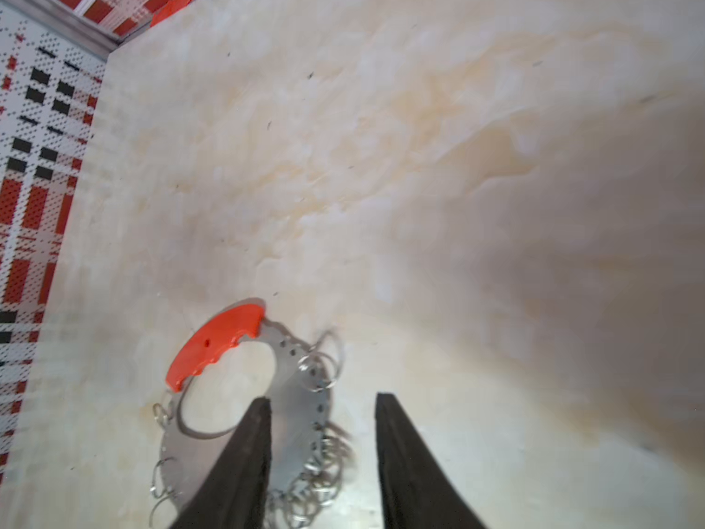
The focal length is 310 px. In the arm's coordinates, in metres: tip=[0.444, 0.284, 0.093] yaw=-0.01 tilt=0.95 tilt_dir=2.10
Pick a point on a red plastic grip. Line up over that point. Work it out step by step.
Red plastic grip: at (238, 323)
Going straight down, the gripper lands at: (409, 393)
Offset right in the picture ≈ -0.123 m
Offset up in the picture ≈ 0.037 m
Picture right, in the arm's axes = (cos(yaw), sin(yaw)) = (cos(-0.01), sin(-0.01)) = (1.000, -0.010)
Picture up, in the arm's axes = (-sin(yaw), cos(yaw)) = (0.010, 1.000)
Move = offset right × picture right + offset up × picture up = -0.123 × (1.000, -0.010) + 0.037 × (0.010, 1.000) = (-0.123, 0.038) m
Target = tip + move = (0.444, 0.284) + (-0.123, 0.038) = (0.321, 0.322) m
Distance to move = √((-0.123)² + 0.038²) = 0.129 m
Already lined up (within 0.02 m)? 0.129 ≥ 0.02, so no
